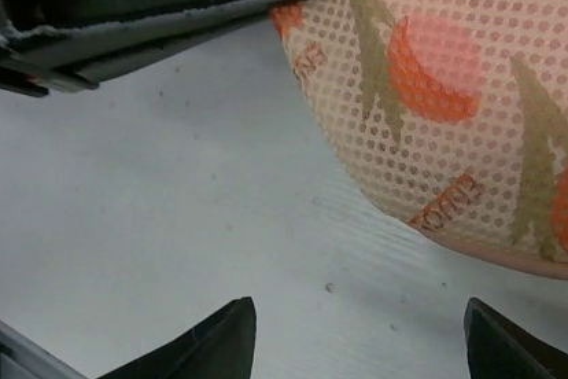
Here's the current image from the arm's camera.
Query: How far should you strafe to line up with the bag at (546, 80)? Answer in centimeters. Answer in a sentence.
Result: The lateral move that lines the hand up with the bag at (546, 80) is 4 cm right.
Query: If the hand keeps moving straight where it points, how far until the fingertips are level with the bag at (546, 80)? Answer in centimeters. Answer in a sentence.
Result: In the gripper's forward direction, the gap from the tips to the bag at (546, 80) measures 2 cm.
